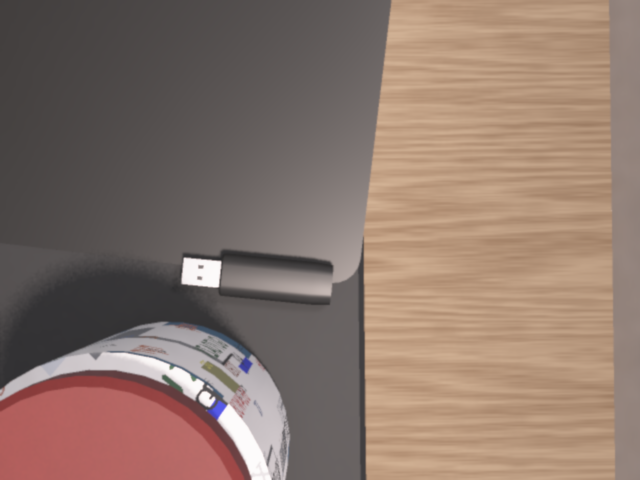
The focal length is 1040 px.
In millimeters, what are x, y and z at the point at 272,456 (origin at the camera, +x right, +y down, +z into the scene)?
(-11, 52, 248)

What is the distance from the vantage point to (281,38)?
33.4 centimetres

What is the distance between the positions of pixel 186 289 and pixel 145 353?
0.098 meters

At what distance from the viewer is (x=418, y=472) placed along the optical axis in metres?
1.189

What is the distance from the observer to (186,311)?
33.3 centimetres

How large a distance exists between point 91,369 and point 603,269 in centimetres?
103.4

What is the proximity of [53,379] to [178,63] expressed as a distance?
0.487ft

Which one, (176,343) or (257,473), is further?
(176,343)

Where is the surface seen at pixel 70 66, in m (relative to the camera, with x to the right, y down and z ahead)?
(-0.080, -0.056, 0.334)

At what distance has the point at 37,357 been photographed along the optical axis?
0.333m

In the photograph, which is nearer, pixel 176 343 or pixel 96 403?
pixel 96 403

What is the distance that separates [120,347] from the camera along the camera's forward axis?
0.796 ft

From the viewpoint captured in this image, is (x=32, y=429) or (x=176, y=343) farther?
(x=176, y=343)

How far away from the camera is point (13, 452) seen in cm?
21.0

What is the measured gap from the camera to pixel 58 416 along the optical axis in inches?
8.28

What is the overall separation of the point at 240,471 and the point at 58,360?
0.163 feet

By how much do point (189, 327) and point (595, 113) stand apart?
96.2 cm

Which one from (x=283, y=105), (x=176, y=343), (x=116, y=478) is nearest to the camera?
(x=116, y=478)

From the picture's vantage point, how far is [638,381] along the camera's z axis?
109.8 centimetres

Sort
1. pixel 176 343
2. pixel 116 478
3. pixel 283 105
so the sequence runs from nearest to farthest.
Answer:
1. pixel 116 478
2. pixel 176 343
3. pixel 283 105

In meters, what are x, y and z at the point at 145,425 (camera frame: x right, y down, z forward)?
(-0.035, 0.037, 0.210)

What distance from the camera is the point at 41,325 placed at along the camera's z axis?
0.333 metres

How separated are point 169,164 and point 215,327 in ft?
0.178
